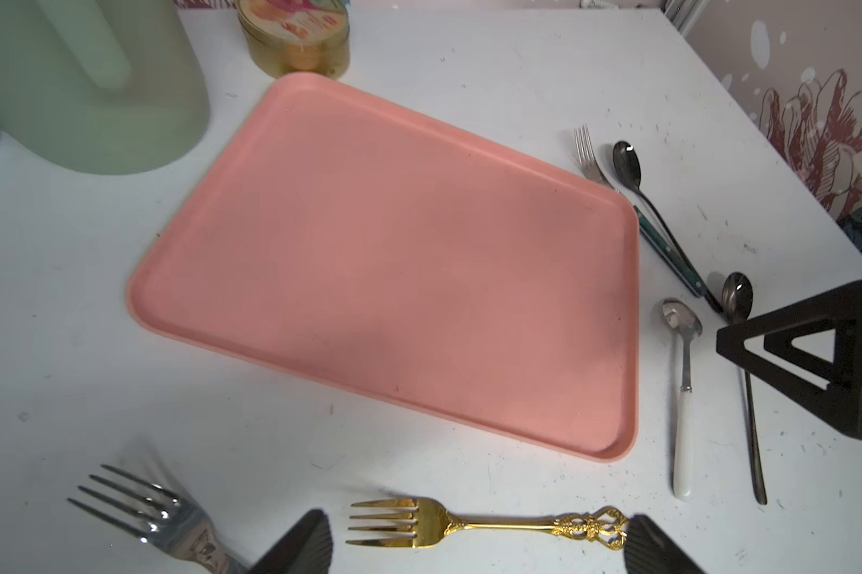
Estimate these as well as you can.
Q: Along the approach axis only, how far from the fingertips to the pink tray located at (376,255)? No need to be exact. Don't use digits.
A: Twenty-four centimetres.
Q: To get my fingers lined up with the silver fork located at (172,519), which way and how far do I move sideways? No need to be exact. Don't use digits.
A: Left eighteen centimetres.
Q: With 7 centimetres more along my pointing direction, would I still be short of the gold fork located at (427,523)? Return a boolean.
A: True
Q: Tell me the sideways offset of the gold fork located at (427,523) relative to the end effector. No need to be exact. Don't use digits.
A: Left four centimetres.
Q: The spoon located at (681,319) — how far ahead of the fingertips along the approach axis? No need to be exact. Don't use digits.
A: Twenty-seven centimetres.
Q: After a 20 centimetres push forward along its pointing axis, is the end effector still shy of the silver fork located at (172,519)? Return a boolean.
A: False
Q: Is the pink tray located at (376,255) positioned to the left or right of the gripper in this frame?
A: Left.
